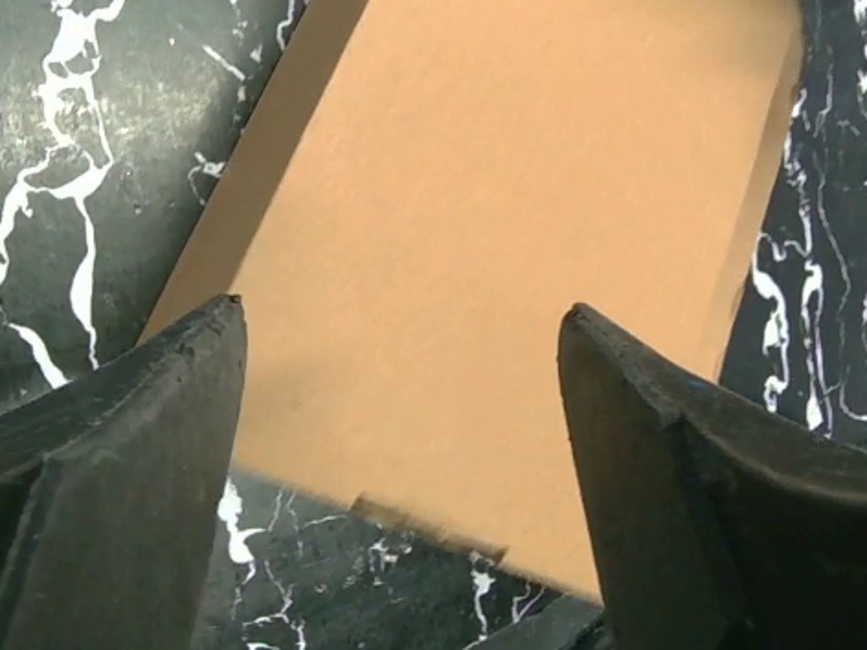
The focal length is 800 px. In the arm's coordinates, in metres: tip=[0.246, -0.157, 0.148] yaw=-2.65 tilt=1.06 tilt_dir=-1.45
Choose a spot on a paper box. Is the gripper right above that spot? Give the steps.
Paper box: at (513, 140)
Going straight down, the gripper lands at: (182, 301)
Error right in the picture ≈ 0.091 m
Error up in the picture ≈ 0.053 m
Picture right, in the arm's axes = (cos(yaw), sin(yaw)) = (cos(-2.65), sin(-2.65)) = (-0.882, -0.472)
Picture up, in the arm's axes = (-sin(yaw), cos(yaw)) = (0.472, -0.882)
Move = error right × picture right + error up × picture up = 0.091 × (-0.882, -0.472) + 0.053 × (0.472, -0.882) = (-0.055, -0.090) m
Target = tip + move = (0.246, -0.157) + (-0.055, -0.090) = (0.191, -0.247) m
Distance to move = √((-0.055)² + (-0.090)²) = 0.105 m
Lined up (within 0.02 m)? 0.105 ≥ 0.02, so no
